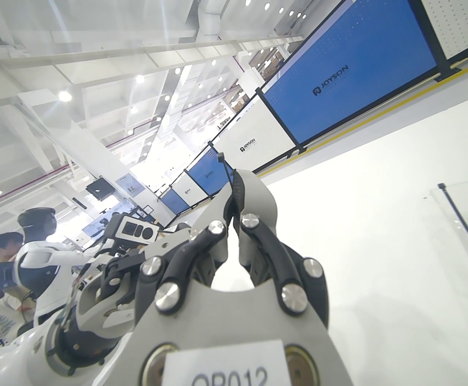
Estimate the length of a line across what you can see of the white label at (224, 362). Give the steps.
True size ~ 3.3 cm
Edges: (165, 362), (286, 362)
Size in pixels = 286 - 165 = 121 px
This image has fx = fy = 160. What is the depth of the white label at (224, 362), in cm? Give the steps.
Depth = focal length * true size / size in pixels = 160 * 3.3 / 121 = 4.4 cm
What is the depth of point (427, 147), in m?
0.267
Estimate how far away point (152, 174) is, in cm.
524.3
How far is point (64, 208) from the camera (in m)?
3.974
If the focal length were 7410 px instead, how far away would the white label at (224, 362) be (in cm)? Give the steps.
Depth = focal length * true size / size in pixels = 7410 * 3.3 / 121 = 202.1 cm
